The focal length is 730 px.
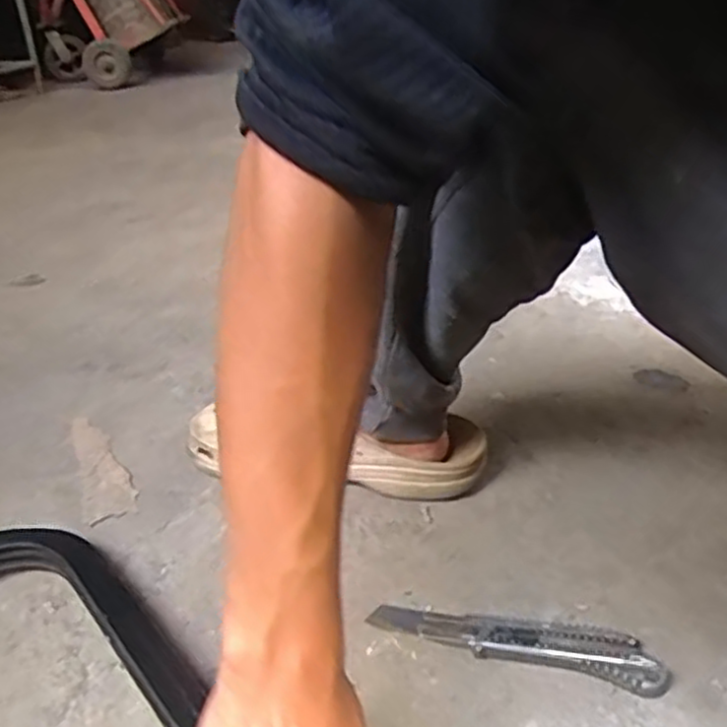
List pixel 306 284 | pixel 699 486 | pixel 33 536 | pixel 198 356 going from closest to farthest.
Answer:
1. pixel 306 284
2. pixel 33 536
3. pixel 699 486
4. pixel 198 356

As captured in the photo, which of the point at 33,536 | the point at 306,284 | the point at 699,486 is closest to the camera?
the point at 306,284

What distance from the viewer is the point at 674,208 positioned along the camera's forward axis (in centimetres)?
35.3

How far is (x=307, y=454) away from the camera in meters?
0.285

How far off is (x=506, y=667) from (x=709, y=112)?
0.335 m

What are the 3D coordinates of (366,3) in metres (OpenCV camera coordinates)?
(0.001, -0.105, 0.214)

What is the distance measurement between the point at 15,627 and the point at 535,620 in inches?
14.10

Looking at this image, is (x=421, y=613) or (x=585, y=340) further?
(x=585, y=340)

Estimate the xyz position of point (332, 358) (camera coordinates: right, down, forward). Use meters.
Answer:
(-0.012, -0.002, 0.284)

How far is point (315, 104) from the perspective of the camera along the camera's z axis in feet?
0.795

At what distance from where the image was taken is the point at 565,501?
60.1cm

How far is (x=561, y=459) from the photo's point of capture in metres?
0.654

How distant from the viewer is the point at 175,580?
0.544 metres

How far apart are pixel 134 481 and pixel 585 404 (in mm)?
438

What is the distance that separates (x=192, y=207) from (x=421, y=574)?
1.047m

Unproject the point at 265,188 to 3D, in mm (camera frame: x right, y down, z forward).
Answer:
(-36, -65, 272)

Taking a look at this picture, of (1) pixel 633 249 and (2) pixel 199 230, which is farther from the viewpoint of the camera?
(2) pixel 199 230

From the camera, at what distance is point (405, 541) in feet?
1.849

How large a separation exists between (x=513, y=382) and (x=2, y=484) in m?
0.501

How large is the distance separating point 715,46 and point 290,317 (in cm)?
19.7

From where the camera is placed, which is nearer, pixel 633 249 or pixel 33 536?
pixel 633 249

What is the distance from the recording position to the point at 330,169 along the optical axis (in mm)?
261

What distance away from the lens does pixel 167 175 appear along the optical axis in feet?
5.312
